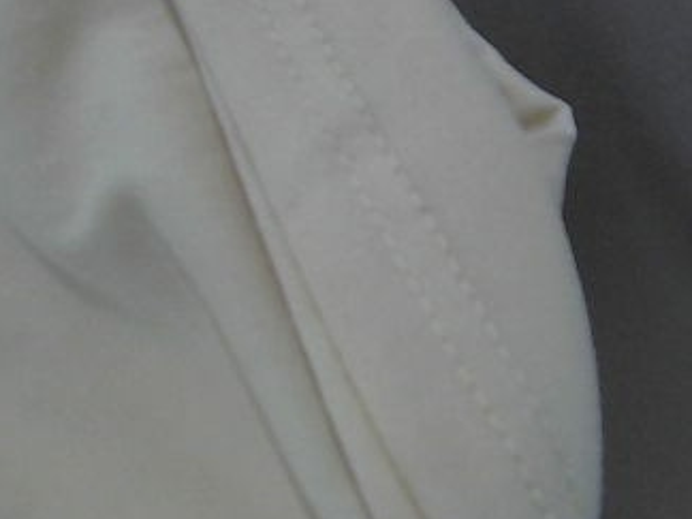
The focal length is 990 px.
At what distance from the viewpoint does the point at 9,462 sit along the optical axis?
19.3 centimetres

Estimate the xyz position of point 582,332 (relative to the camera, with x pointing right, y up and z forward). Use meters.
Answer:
(0.035, -0.011, 0.148)

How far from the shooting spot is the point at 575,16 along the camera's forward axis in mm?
186

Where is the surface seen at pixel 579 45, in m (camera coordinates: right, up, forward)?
(0.046, 0.042, 0.187)

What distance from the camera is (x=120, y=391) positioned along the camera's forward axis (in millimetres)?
189

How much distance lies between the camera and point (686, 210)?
189 millimetres

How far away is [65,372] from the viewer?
193 mm

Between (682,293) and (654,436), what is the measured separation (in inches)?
1.15

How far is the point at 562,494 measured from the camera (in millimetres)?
142

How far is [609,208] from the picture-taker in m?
0.191

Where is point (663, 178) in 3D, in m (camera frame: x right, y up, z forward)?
(0.062, 0.016, 0.189)

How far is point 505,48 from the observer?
189mm

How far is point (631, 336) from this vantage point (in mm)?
194
